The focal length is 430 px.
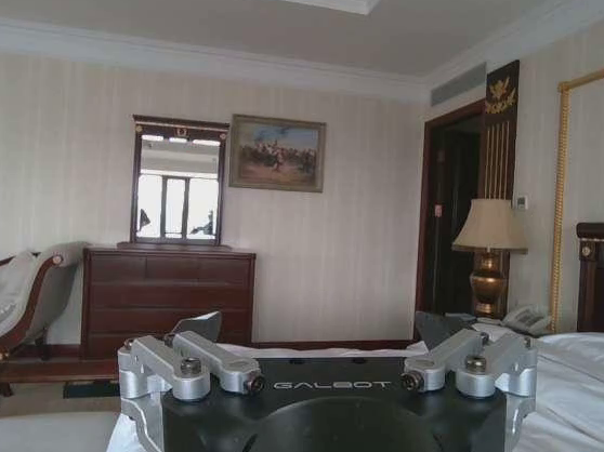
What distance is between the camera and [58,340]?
3.146 m

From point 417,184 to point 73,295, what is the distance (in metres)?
3.013

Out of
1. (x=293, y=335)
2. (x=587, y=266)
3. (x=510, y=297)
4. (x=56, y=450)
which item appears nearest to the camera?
(x=56, y=450)

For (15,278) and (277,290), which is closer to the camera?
(15,278)

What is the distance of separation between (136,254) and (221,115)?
133.8cm

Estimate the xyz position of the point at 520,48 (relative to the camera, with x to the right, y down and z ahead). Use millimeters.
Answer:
(1431, -1169, 2793)

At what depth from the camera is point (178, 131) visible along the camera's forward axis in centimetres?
332.2

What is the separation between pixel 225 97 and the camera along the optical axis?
3.489 metres

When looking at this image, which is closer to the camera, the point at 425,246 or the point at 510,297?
the point at 510,297

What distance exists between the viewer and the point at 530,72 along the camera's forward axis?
2.690 metres

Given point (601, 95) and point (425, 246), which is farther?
point (425, 246)

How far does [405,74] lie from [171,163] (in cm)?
217.8

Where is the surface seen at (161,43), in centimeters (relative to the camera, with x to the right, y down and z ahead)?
(-108.9, -141.8, 328.0)

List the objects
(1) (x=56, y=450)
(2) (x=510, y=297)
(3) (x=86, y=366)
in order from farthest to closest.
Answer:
(2) (x=510, y=297) > (3) (x=86, y=366) > (1) (x=56, y=450)

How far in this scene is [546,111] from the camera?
2.559 m

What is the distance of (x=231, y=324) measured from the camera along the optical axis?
9.997 feet

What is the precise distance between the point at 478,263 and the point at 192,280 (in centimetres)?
193.0

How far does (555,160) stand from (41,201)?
349.0cm

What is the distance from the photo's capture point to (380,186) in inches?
151.11

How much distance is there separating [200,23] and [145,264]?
5.660 ft

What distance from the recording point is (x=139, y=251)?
288.8 centimetres

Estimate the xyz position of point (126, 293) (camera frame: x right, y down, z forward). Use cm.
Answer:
(-118.8, 45.7, 286.5)

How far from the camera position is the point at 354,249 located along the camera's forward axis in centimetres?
378.6
